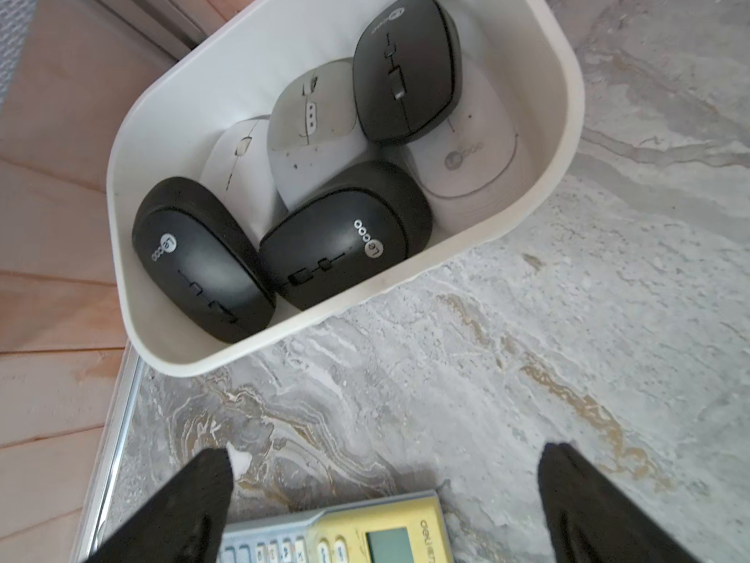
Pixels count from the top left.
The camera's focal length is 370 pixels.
Tell me whether the white storage box at <571, 79> is left or right of the end effector.
[A] left [B] right
B
Tell me the along-axis distance from the gripper's tips to the white storage box at <571, 79>.
[A] 0.088 m [B] 0.021 m [C] 0.034 m [D] 0.055 m
A
From the gripper's perspective, how far above or below its aim is the white storage box at <571, 79>?
[A] 0.077 m up [B] 0.077 m down
A
What is the forward (approach-axis) distance from the jaw tips to the black mouse at <346, 237>?
[A] 0.185 m [B] 0.106 m [C] 0.323 m
B
Please report the left/right offset of the black mouse at <346, 237> from the gripper. Use m.
0.019 m left
